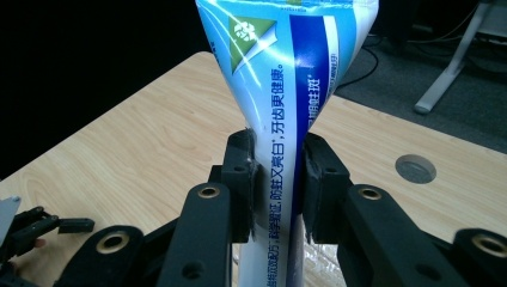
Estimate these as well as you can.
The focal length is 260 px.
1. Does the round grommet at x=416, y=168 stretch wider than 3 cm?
Yes.
